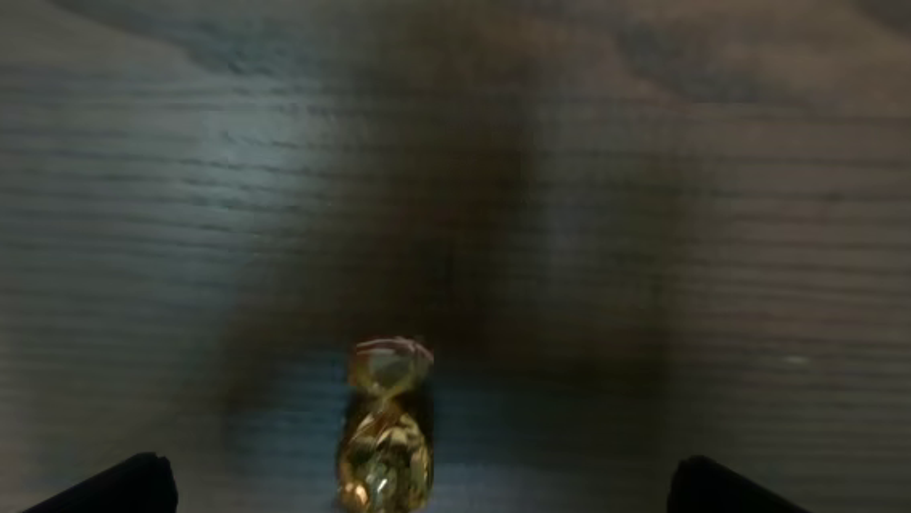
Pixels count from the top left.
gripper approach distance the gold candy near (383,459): 0.6 cm
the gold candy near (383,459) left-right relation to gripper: left
